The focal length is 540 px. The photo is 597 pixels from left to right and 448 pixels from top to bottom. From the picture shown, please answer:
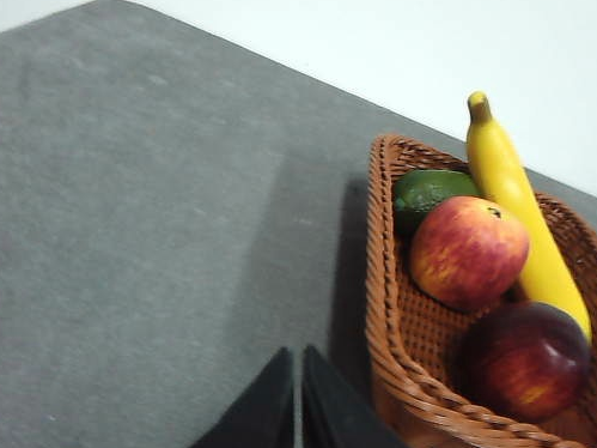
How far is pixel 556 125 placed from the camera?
2.347 feet

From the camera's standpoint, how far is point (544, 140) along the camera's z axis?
728mm

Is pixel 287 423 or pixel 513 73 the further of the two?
pixel 513 73

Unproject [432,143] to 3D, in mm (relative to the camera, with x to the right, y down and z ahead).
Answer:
(168, -101, 683)

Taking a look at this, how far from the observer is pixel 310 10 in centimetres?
67.5

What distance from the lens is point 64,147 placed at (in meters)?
0.365

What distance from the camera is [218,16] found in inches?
27.09

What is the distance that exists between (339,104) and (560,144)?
0.308m

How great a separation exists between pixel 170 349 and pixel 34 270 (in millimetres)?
79

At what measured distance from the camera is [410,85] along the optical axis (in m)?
0.710

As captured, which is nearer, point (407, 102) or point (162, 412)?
point (162, 412)

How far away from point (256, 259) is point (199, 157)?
0.120m

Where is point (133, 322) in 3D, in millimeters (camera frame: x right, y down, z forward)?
(-81, 48, 265)

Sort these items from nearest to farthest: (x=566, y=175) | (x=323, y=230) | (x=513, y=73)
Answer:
(x=323, y=230) < (x=513, y=73) < (x=566, y=175)

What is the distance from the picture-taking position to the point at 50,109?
1.304 feet

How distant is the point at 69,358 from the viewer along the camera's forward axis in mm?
236

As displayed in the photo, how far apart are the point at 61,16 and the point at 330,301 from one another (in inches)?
16.73

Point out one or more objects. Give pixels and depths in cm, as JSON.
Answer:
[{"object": "green fruit", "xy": [428, 193], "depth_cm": 39.2}, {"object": "brown wicker basket", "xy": [433, 417], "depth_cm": 21.0}, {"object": "red-orange apple", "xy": [469, 252], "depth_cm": 32.9}, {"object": "dark maroon plum", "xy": [525, 358], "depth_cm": 26.6}]
